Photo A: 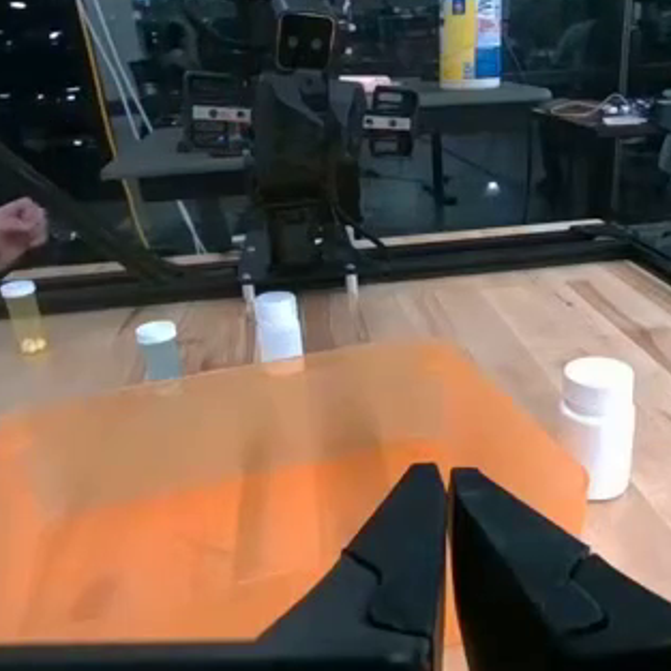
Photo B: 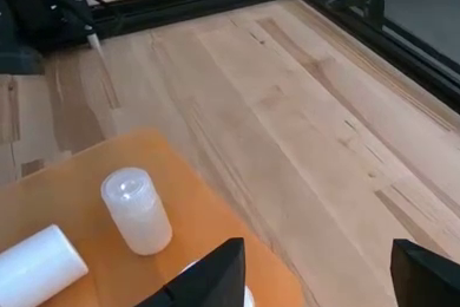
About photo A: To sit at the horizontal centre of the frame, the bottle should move left.
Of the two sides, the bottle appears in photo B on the left.
